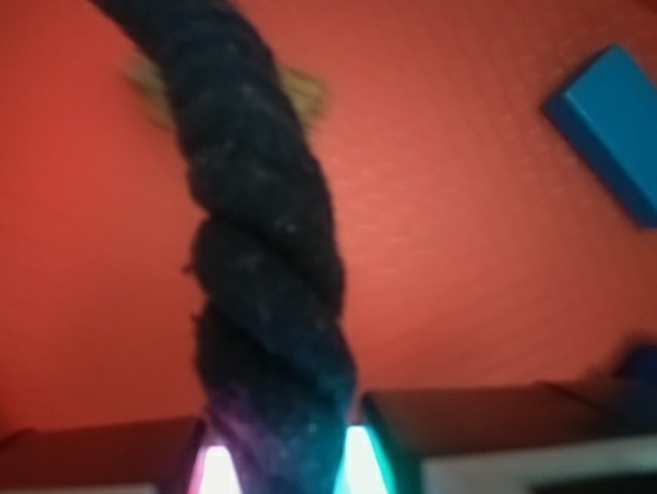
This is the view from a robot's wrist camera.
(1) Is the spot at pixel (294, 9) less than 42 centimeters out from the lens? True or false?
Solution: True.
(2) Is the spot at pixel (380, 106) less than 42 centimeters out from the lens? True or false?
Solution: True.
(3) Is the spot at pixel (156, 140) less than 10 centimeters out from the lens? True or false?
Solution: False.
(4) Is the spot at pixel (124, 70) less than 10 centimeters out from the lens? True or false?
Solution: False.
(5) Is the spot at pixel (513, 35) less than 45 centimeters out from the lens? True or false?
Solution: True.
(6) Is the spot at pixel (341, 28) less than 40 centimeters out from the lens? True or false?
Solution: True.
